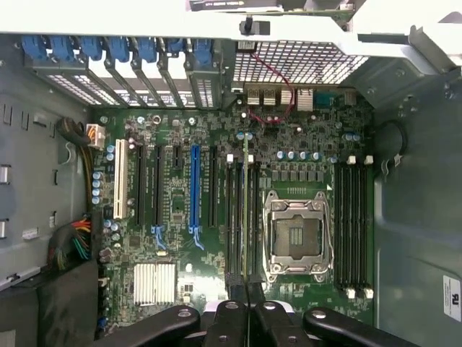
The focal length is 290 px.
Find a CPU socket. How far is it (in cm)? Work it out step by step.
Pixel: (297, 245)
Opposite edges: (297, 199), (297, 274)
Apparent size = 274 - 199 = 75 px
Actual size ≈ 8.4 cm
Depth = focal length · actual size / apparent size = 290 · 8.4 / 75 = 32.5 cm
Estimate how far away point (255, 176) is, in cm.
32.3
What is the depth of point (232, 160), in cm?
30.7
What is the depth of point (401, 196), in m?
0.286
